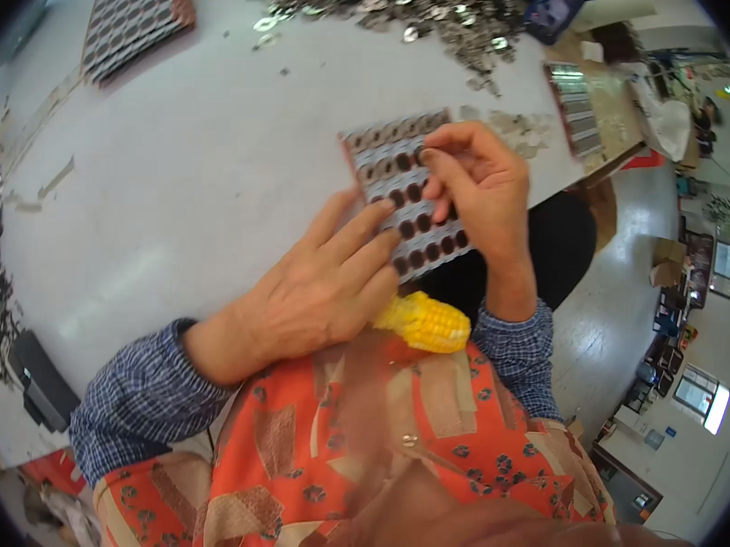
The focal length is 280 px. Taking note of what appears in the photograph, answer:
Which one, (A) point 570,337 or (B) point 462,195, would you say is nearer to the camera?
(B) point 462,195

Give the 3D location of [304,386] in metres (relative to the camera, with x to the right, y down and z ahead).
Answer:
(-0.051, 0.096, 0.222)

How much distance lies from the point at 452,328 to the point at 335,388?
106 mm

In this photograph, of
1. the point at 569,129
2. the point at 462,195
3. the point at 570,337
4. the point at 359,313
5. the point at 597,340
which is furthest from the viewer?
the point at 597,340

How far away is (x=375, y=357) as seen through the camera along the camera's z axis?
260 mm

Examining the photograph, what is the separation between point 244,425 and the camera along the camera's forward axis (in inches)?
6.97

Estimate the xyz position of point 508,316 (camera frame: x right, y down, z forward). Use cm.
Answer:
(14.7, 4.4, 25.9)

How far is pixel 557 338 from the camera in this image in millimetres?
1508

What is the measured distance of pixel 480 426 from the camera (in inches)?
7.55

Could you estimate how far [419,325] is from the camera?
213mm

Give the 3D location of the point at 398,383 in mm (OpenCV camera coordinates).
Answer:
(29, 94, 227)

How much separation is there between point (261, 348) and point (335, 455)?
94 millimetres

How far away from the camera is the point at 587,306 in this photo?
155.0 centimetres

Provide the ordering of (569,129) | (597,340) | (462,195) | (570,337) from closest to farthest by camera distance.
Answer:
(462,195)
(569,129)
(570,337)
(597,340)

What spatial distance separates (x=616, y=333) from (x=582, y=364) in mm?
698

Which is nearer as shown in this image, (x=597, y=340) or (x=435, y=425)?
(x=435, y=425)

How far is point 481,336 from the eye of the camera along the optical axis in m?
0.307

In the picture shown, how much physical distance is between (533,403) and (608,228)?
1.171 m

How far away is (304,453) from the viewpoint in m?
0.162

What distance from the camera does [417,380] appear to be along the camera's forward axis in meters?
0.233

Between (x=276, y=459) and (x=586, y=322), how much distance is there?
223.5cm

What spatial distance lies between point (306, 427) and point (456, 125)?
0.871ft
